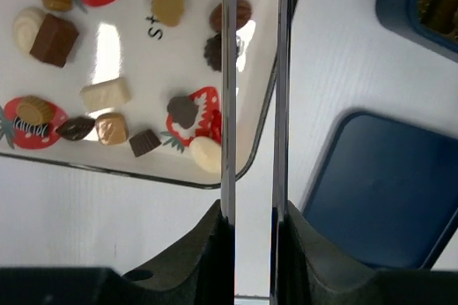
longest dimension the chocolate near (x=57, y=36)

3.5 cm

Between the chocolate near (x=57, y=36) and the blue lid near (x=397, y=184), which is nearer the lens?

The chocolate

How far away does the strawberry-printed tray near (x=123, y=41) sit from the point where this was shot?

27.8 cm

